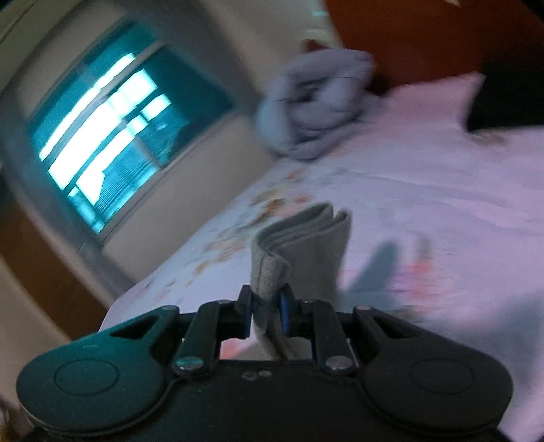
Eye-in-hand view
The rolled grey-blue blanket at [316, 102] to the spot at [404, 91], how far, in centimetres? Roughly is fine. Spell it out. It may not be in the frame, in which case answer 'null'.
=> thirty-three centimetres
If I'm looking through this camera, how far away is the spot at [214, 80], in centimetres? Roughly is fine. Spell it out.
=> one hundred forty-nine centimetres
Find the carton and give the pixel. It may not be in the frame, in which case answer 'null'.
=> null
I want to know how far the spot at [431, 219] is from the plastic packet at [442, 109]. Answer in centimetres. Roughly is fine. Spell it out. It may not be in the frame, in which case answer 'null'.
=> null
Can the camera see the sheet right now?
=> yep
